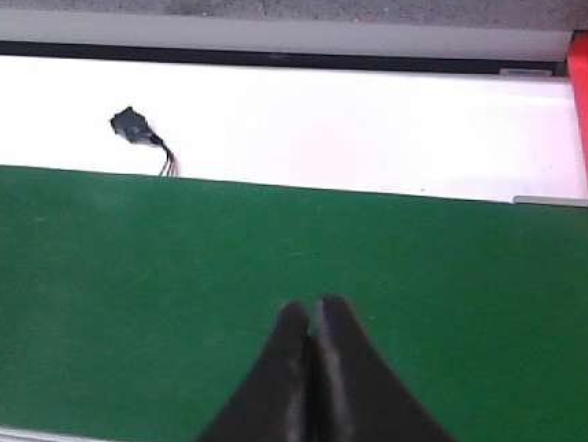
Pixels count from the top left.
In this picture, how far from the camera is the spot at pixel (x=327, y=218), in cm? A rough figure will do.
36 cm.
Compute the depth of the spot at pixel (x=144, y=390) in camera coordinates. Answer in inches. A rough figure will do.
13 in.
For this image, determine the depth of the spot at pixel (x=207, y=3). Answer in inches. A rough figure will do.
19 in.
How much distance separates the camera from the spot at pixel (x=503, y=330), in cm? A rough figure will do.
32 cm.
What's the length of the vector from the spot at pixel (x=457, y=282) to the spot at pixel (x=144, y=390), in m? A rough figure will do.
0.16 m.
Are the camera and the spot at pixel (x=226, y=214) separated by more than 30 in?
No.
